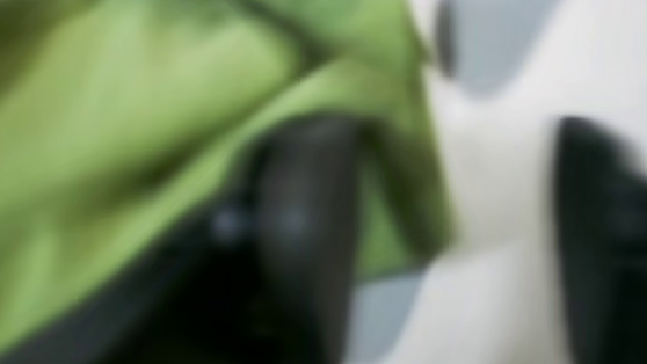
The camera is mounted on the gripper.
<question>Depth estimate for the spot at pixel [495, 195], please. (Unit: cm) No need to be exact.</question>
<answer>Depth: 19 centimeters.</answer>
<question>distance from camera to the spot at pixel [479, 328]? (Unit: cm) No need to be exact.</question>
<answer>Roughly 18 centimeters from the viewpoint.</answer>
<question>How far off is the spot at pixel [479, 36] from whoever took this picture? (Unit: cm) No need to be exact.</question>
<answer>20 centimeters.</answer>
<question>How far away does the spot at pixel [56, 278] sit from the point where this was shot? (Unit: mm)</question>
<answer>Estimated at 160 millimeters.</answer>
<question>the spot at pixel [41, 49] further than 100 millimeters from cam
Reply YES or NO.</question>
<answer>YES</answer>
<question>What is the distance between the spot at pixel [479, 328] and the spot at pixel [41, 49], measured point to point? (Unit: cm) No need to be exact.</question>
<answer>Just about 14 centimeters.</answer>
